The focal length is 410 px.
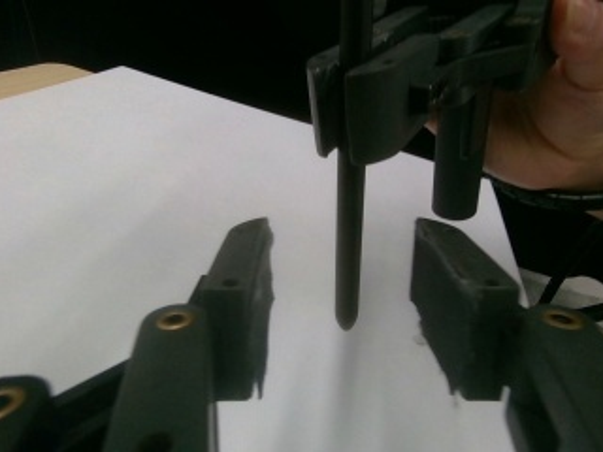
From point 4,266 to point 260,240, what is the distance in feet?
0.668

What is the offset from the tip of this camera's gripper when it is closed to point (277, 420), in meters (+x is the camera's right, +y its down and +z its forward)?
(-0.021, 0.083, 0.075)

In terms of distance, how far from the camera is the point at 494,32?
0.130 m

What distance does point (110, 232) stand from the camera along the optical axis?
0.877 feet

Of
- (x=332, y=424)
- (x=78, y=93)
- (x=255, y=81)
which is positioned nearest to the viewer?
(x=332, y=424)

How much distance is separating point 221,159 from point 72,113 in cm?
15.2

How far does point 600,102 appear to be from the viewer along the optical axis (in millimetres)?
179

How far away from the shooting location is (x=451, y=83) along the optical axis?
0.120m

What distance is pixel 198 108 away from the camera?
1.578ft

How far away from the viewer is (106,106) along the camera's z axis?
1.402ft

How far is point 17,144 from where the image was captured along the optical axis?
12.90 inches

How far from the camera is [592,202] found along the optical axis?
0.238 meters

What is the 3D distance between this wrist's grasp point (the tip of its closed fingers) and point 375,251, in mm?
216

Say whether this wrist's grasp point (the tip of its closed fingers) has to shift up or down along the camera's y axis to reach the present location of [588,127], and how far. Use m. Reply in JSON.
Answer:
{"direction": "up", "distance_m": 0.056}

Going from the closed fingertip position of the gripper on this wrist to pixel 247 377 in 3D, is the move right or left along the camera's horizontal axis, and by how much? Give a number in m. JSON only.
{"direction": "left", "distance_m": 0.019}

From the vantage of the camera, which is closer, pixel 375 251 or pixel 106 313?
pixel 106 313

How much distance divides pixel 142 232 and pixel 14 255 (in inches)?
2.86

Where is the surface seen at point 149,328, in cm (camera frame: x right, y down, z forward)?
(-2.4, 1.7, 6.5)

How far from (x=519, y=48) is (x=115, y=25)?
1.307 m

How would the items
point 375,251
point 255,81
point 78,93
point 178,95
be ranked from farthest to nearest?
point 255,81, point 178,95, point 78,93, point 375,251

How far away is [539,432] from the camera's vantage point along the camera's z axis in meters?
0.065

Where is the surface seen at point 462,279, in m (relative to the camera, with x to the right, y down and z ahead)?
(0.030, 0.010, 0.077)

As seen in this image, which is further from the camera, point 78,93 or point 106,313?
point 78,93

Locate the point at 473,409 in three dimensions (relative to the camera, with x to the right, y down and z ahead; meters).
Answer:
(0.093, 0.099, 0.219)

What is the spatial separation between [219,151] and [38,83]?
0.864 feet

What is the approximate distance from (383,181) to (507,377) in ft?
1.205

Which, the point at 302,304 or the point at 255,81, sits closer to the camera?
the point at 302,304
